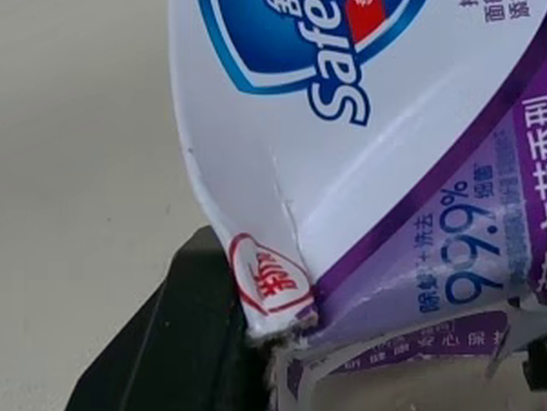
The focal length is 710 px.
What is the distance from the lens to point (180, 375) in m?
0.065

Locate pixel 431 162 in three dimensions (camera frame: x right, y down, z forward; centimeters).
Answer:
(1.6, -0.4, 7.1)

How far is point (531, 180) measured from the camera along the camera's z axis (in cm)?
6.7

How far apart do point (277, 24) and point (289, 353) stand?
0.036m

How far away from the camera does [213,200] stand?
0.074 metres

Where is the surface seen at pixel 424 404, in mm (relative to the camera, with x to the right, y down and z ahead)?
(19, 25, 88)

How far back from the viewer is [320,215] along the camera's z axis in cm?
7.2

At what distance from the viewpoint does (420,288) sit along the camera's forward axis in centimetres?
6.8

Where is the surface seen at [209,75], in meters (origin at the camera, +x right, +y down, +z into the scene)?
(-0.007, -0.014, 0.079)

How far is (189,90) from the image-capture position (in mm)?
78

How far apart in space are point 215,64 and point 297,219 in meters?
0.020

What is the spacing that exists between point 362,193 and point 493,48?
2.2cm

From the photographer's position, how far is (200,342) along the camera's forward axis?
68 millimetres

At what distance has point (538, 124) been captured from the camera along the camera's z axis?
0.070m

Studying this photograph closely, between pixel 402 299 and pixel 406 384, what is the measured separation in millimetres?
25

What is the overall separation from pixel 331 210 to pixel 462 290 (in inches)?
0.60

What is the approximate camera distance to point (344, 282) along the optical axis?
69mm

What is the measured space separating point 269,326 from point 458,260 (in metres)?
0.019
